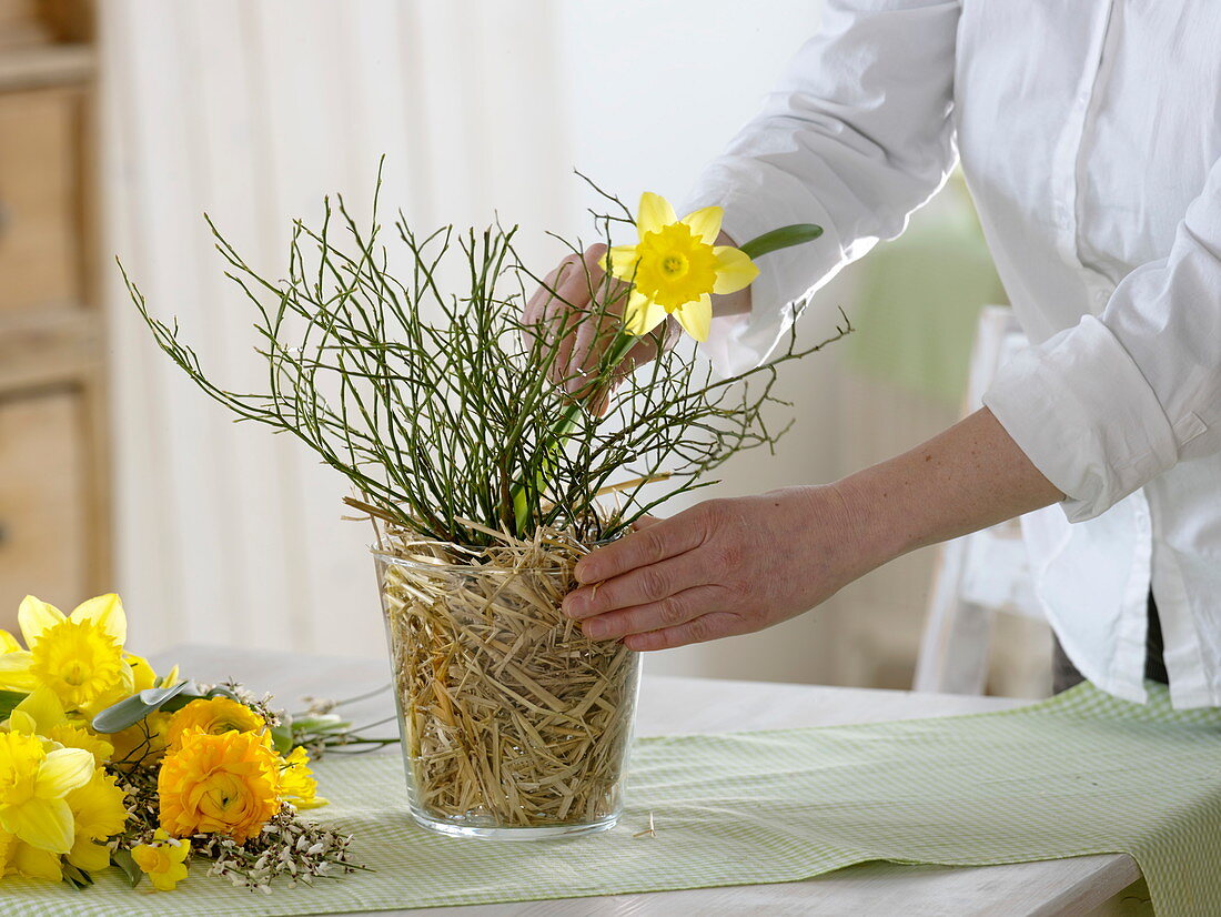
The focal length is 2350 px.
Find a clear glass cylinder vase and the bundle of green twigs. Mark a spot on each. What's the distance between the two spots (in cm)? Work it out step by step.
Clear glass cylinder vase: pixel (504, 701), depth ~ 145.2 cm
Bundle of green twigs: pixel (472, 389), depth ~ 144.5 cm
Offset across the image ~ 19.4 cm
Depth offset = 145.2 - 144.5 = 0.7 cm
Straight-line distance = sqrt(offset across the image**2 + depth offset**2) = sqrt(19.4**2 + 0.7**2) = 19.4 cm
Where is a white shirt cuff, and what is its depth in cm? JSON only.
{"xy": [1083, 417], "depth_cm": 149.8}
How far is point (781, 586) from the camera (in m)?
1.52
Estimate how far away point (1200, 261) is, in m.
1.53
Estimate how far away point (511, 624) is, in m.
1.44
